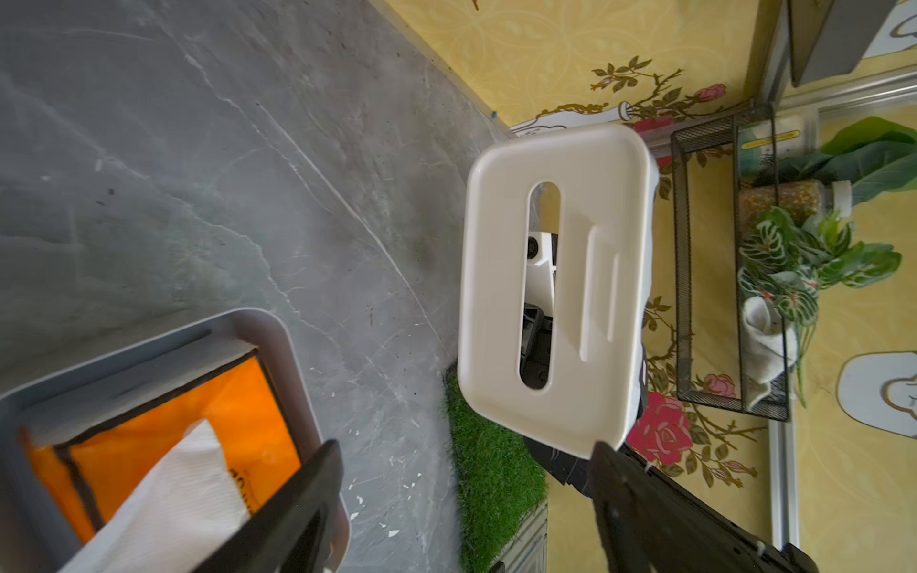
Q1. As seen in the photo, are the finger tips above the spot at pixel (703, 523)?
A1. Yes.

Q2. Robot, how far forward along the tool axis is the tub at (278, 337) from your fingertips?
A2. Close to 10cm.

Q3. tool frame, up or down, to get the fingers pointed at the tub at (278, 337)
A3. It's down.

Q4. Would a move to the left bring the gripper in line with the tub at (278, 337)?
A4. yes

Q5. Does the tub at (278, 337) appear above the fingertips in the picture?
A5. Yes.

